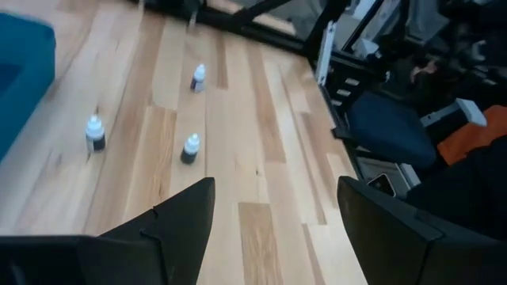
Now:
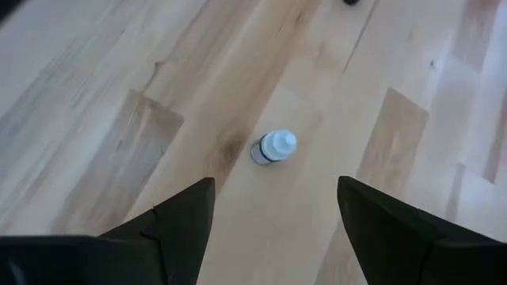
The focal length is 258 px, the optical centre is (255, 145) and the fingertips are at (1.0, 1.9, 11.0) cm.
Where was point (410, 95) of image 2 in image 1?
[252, 199]
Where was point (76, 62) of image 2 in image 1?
out of view
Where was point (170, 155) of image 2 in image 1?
out of view
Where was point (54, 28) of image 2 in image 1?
out of view
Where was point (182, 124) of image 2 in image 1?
out of view
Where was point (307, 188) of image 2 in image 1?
out of view
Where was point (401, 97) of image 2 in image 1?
[248, 204]
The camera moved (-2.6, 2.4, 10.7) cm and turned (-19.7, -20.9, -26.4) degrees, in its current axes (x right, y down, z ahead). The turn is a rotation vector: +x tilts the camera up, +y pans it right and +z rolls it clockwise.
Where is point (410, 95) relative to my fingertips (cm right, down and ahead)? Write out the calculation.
In image 1: (252, 199)
Lens distortion: small
Without the rotation = (252, 199) rotated by (19.7, 20.9, 26.4) degrees = (342, 127)
Disparity in x = 342 − 410 = -68 px
Pixels from centre = 342 − 255 = 87 px
Depth = (focal length × move right − pixels from centre × move ahead) ÷ disparity = (258 × (-2.6) − 87 × 10.7) ÷ (-68) = (-670.8 − 930.9) ÷ (-68) = -1601.7 ÷ (-68) = 23.6 cm
Right of the camera ≈ 14.5 cm
Down from the camera ≈ -4.6 cm
From the fingertips = (right, down, depth) − fingertips = (14.5, -4.6, 23.6) − (1.0, 1.9, 11.0) = (13.5, -6.5, 12.6) cm
Between the fingers? no
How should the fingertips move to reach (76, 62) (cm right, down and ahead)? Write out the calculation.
In image 1: out of view, so can't triangulate
Depth ≈ 16.4 cm
Right of the camera ≈ -11.6 cm
Down from the camera ≈ -5.3 cm
From the fingertips = (right, down, depth) − fingertips = (-11.6, -5.3, 16.4) − (1.0, 1.9, 11.0) = (-12.6, -7.2, 5.4) cm
Between the fingers? no
